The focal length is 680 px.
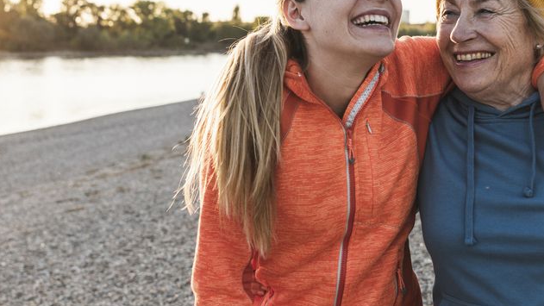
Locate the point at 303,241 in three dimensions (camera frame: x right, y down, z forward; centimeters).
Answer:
(10, 28, 209)

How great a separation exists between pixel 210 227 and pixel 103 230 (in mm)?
10010

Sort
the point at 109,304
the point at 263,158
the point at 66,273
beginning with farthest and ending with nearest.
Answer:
the point at 66,273
the point at 109,304
the point at 263,158

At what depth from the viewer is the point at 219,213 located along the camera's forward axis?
2.02m

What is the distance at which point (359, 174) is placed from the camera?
2.09m

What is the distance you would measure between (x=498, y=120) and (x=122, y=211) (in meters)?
11.4

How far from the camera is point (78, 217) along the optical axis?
12661 mm

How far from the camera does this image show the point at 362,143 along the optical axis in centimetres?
212

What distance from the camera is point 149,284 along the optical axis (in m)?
8.64

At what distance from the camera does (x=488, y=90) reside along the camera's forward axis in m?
2.16

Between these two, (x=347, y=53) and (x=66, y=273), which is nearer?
(x=347, y=53)

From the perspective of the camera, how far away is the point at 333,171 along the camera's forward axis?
82.0 inches

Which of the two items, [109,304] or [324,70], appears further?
[109,304]

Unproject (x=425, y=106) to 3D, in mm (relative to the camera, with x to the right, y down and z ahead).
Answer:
(519, -157, 2266)

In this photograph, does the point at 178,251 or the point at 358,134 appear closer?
the point at 358,134

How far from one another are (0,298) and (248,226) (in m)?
7.70

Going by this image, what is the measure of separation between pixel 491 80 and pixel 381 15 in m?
0.41

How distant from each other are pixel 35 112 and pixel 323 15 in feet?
123

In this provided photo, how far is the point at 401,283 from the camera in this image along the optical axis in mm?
2233

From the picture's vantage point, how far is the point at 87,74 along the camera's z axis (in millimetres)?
66719

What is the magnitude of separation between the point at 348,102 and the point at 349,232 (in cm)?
43

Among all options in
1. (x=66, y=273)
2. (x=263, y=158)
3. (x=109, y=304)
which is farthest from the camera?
(x=66, y=273)

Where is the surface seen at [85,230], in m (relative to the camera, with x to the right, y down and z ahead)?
(-3.17, 1.34, 11.75)
